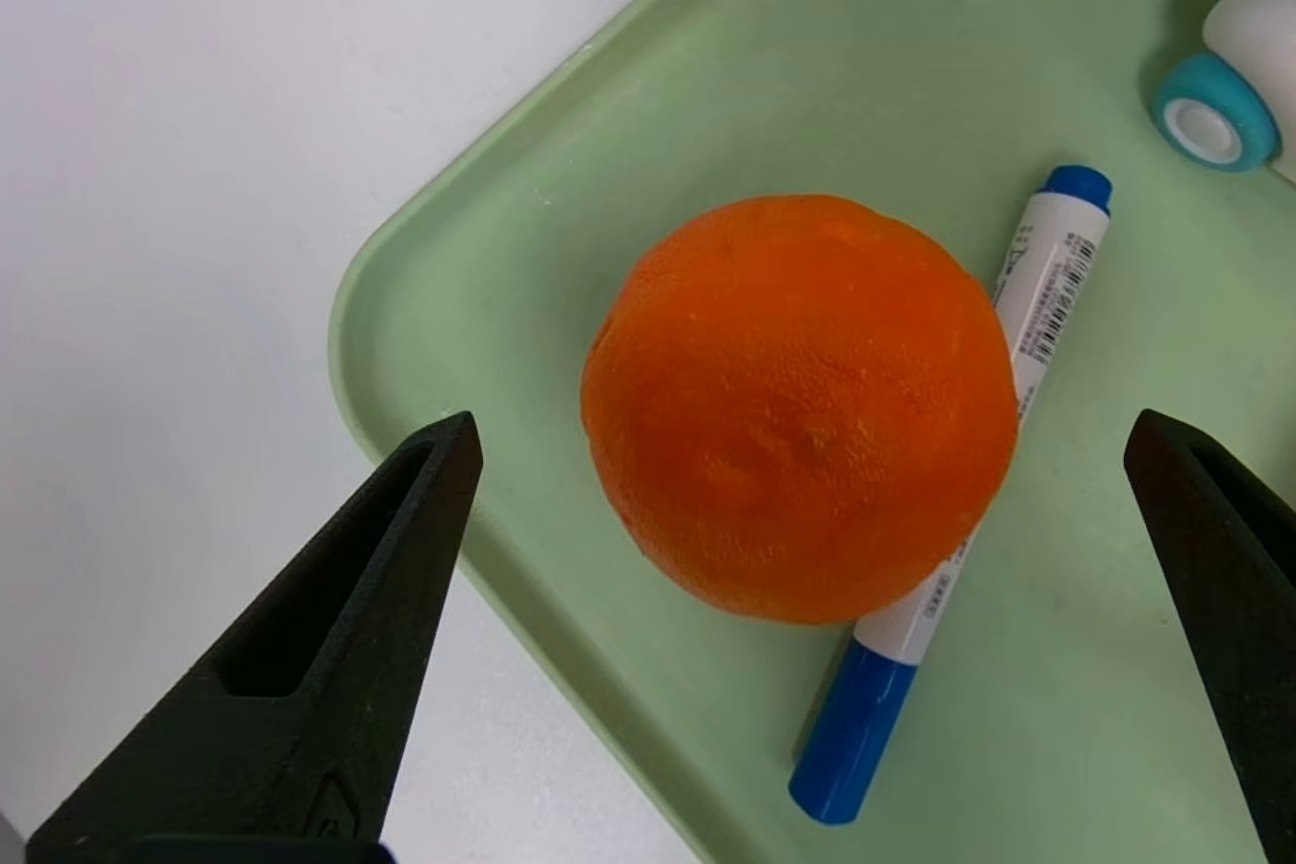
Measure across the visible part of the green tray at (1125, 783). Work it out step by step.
Actual size ~ 18.3 cm
Opposite edges: (646, 794), (1188, 161)
Apparent size = sqrt((1188 - 646)**2 + (794 - 161)**2) = 833 px
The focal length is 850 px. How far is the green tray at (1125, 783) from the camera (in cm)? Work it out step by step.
Depth = focal length * actual size / apparent size = 850 * 18.3 / 833 = 18.7 cm
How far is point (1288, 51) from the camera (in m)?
0.15
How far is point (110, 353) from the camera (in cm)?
20.2
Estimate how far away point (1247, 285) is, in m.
0.18
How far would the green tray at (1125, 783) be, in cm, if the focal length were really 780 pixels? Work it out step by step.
Depth = focal length * actual size / apparent size = 780 * 18.3 / 833 = 17.1 cm
